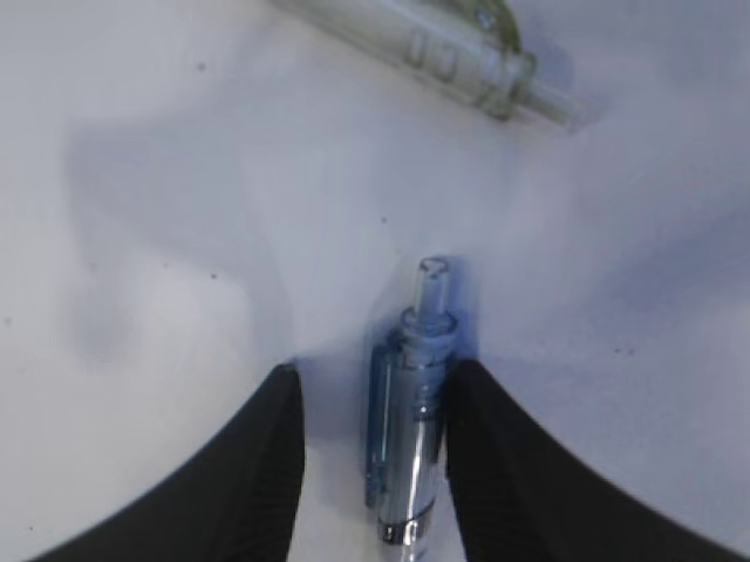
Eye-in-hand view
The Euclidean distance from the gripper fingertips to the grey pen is 1.5 centimeters.
